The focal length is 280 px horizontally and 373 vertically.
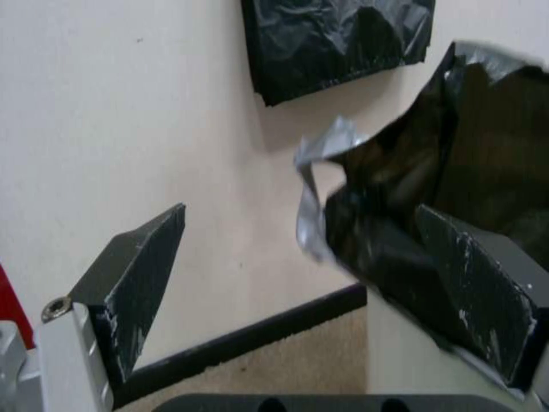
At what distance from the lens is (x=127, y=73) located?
1.344ft

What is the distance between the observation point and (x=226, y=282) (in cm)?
55.8

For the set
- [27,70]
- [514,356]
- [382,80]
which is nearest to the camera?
[514,356]

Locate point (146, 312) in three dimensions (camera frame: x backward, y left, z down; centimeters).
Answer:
(-8.9, 4.1, 2.6)

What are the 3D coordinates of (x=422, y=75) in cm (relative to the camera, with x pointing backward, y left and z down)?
(-54.1, -28.7, -19.1)

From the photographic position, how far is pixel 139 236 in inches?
3.69

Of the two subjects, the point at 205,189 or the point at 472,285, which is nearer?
the point at 472,285

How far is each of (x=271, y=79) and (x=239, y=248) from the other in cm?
25.3

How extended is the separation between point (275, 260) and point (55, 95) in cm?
41.5

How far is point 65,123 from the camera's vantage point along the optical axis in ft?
1.340

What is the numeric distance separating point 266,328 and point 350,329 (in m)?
0.189

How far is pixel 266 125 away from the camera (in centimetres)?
48.7

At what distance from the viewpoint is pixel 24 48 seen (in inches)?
14.65

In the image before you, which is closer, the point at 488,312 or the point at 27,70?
the point at 488,312

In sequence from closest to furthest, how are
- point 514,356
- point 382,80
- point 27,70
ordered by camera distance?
point 514,356, point 27,70, point 382,80

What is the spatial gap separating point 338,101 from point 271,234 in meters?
0.226

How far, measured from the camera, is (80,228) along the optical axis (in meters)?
0.458

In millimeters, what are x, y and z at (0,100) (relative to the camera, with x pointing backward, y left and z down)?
(-383, 380, -109)

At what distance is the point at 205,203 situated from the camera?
0.498 m

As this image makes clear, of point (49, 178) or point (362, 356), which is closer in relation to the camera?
point (49, 178)

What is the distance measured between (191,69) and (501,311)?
440 millimetres

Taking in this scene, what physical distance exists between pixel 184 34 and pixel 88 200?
0.251m

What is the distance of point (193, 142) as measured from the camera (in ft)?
1.515
